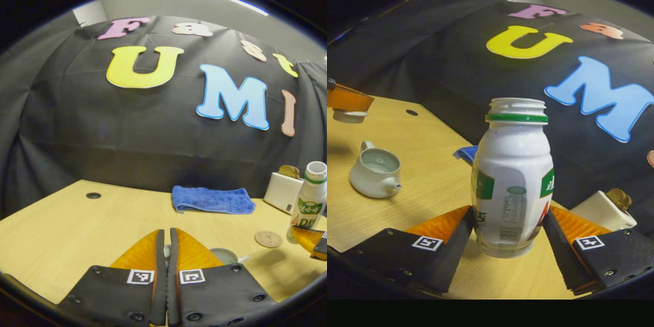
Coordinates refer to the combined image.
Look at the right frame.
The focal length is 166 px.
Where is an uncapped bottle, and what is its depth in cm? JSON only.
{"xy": [512, 181], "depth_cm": 9.8}
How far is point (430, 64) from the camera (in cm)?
70.2
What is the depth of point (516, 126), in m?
0.097
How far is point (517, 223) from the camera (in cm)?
10.9
